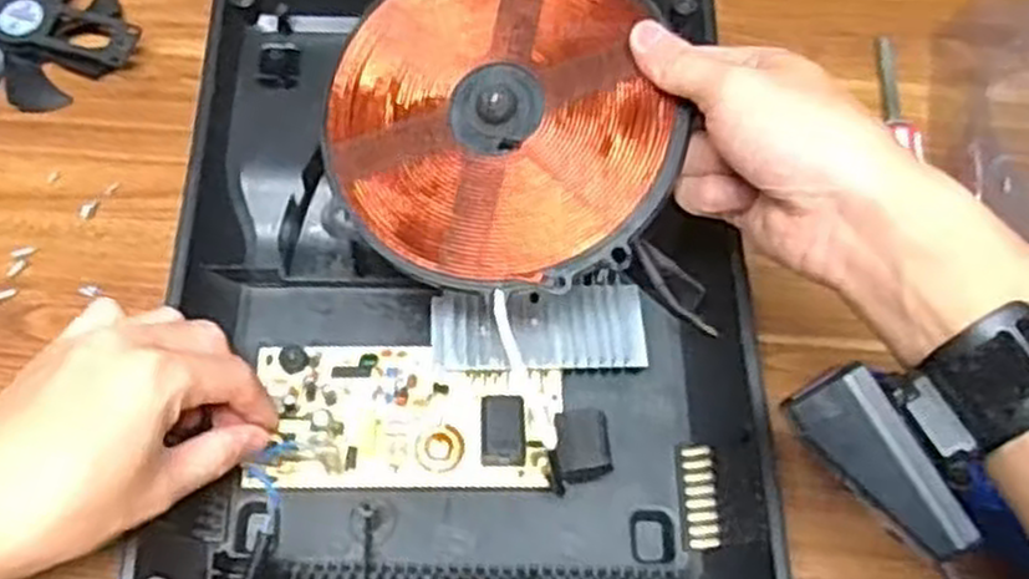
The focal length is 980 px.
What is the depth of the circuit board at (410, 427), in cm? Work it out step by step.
Edge pixels: (274, 402), (564, 402)
Real span ≈ 13.3 cm
Span in the image = 564 − 274 = 290 px
Distance = focal length × real span ÷ span in the image = 980 × 13.3 ÷ 290 = 44.9 cm
